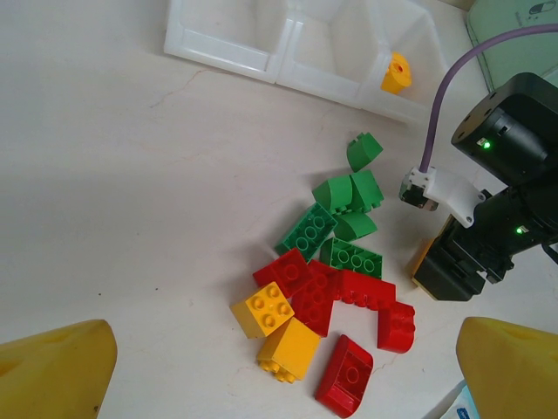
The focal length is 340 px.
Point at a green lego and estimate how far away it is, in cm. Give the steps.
Location: (312, 229)
Endpoints: (295, 225), (319, 247)
Size in pixels = √((319 - 295)² + (247 - 225)²) = 33 px
Physical size ≈ 3.1 cm
Distance from the camera = focal length · physical size / size in pixels = 340 · 3.1 / 33 = 31.9 cm
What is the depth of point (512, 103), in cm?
24.4
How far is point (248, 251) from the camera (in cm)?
31.8
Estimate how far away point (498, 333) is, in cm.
7.8
